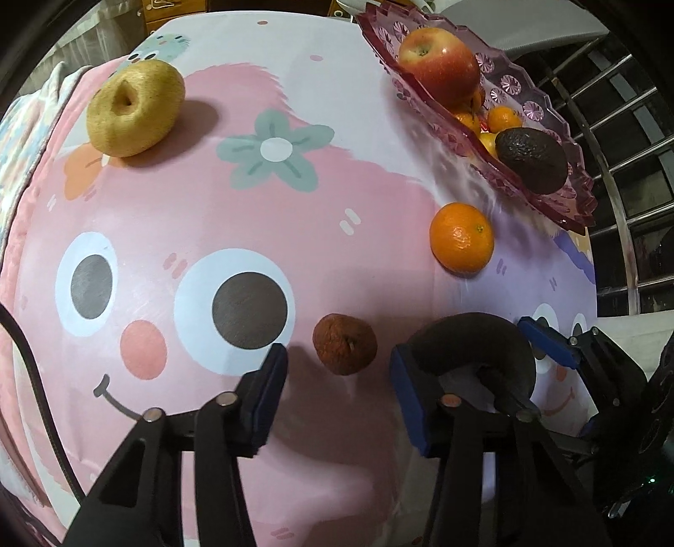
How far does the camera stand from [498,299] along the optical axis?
0.172 metres

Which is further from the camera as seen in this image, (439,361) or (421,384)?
(439,361)

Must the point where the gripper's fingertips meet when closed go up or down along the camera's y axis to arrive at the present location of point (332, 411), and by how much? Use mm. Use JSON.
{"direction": "down", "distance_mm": 35}

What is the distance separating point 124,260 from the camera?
0.381ft

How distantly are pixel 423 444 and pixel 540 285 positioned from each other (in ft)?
0.700

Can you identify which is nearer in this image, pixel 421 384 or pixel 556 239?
pixel 421 384

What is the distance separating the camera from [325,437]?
129mm

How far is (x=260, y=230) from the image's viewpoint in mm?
138

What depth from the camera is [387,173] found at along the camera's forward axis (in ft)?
0.538

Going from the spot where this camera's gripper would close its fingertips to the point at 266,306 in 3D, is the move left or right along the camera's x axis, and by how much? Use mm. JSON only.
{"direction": "left", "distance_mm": 36}

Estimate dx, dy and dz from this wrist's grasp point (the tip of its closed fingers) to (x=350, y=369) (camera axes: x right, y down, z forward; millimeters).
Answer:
(7, 5, -12)

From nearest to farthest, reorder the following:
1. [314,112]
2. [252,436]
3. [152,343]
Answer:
[252,436] → [152,343] → [314,112]

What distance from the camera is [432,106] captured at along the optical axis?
0.099 meters

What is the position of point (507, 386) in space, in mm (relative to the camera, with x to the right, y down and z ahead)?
(107, 63, 126)

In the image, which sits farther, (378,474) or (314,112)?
(314,112)

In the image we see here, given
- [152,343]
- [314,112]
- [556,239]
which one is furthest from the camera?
[556,239]

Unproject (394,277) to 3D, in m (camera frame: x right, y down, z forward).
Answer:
(0.035, -0.005, 0.153)

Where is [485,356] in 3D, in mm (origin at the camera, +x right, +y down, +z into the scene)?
(92, 44, 137)

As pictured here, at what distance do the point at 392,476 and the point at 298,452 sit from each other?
0.216 ft

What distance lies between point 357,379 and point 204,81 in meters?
0.253

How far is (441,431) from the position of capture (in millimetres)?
66

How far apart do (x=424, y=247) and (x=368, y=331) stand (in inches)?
2.91

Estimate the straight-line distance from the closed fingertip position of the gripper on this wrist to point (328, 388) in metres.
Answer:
0.022

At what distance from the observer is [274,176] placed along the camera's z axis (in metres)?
0.145

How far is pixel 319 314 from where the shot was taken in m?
0.139

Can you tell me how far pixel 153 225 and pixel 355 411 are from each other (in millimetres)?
161

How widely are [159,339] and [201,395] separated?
0.038 meters
